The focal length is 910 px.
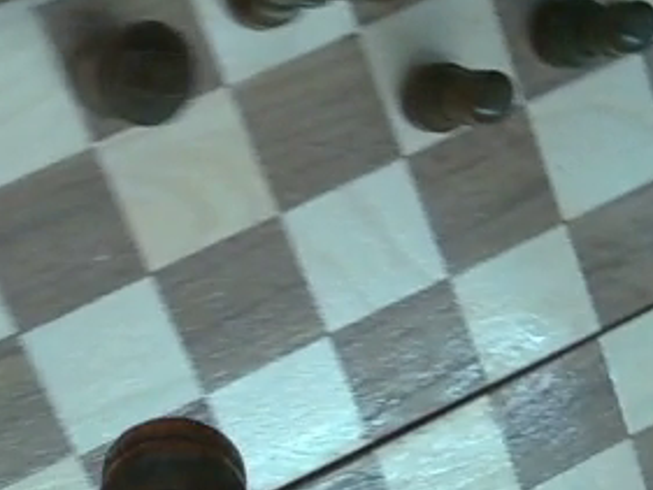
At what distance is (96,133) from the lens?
181 millimetres

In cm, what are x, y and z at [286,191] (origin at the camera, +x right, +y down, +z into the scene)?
(-0.9, -1.1, 19.7)

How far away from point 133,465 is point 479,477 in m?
0.145

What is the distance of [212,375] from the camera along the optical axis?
0.197 meters

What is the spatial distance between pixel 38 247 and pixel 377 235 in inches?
2.91

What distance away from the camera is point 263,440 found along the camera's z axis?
8.02 inches

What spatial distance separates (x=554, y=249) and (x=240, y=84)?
83 mm

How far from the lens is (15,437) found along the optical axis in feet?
0.606

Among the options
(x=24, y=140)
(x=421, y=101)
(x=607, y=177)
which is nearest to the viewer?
(x=24, y=140)

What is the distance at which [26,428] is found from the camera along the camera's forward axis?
0.608ft

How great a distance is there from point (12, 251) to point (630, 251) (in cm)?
14.2

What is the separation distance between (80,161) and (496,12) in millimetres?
96

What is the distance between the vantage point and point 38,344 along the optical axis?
0.184 m

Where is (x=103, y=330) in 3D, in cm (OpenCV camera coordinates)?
(-4.7, 1.8, 18.8)

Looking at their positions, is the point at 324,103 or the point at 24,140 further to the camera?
the point at 324,103

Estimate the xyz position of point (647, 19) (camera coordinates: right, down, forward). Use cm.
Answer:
(6.1, -4.4, 18.8)

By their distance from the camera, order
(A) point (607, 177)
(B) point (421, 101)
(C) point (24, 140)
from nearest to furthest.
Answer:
(C) point (24, 140) → (B) point (421, 101) → (A) point (607, 177)

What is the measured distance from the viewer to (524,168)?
0.703 feet

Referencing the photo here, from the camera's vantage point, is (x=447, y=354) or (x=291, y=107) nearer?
(x=291, y=107)

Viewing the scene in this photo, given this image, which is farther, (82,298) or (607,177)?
(607,177)

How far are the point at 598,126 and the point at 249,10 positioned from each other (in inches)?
3.47

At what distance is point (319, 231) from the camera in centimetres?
20.0

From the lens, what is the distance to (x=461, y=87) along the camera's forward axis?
18.2 centimetres
